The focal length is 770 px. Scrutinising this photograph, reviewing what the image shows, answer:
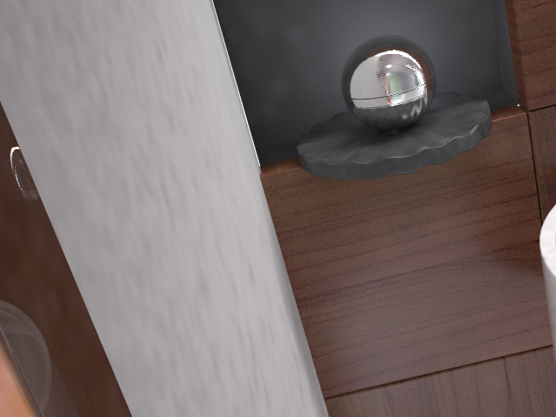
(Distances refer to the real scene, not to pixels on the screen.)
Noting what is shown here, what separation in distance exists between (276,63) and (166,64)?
1.51ft

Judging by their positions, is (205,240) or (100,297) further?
(205,240)

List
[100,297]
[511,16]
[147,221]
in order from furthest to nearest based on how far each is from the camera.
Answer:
[511,16]
[147,221]
[100,297]

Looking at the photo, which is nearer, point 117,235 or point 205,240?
point 117,235

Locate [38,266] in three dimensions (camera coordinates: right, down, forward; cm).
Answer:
(-7, 2, 23)

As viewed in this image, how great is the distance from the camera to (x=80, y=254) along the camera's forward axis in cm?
27

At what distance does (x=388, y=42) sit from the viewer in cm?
80

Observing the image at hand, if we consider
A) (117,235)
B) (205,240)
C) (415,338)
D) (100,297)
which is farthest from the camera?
(415,338)

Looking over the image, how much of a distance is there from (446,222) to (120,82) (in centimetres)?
60

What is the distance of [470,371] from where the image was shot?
0.99 meters

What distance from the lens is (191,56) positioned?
0.62 m

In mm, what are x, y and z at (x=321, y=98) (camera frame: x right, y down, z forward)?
(55, -138, 973)

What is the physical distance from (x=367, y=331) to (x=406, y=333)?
49mm

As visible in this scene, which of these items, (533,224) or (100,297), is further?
(533,224)

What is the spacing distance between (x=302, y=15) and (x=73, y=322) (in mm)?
743

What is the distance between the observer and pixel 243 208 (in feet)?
2.28

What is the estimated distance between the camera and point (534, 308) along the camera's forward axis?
95cm

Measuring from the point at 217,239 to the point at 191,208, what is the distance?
7 cm

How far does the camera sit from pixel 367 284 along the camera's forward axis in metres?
0.94

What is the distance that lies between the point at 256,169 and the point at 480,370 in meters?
0.40

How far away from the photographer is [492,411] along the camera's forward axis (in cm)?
101

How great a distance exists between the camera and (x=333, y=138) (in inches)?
34.3

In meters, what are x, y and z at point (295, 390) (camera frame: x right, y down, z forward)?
(0.02, 0.18, 0.75)
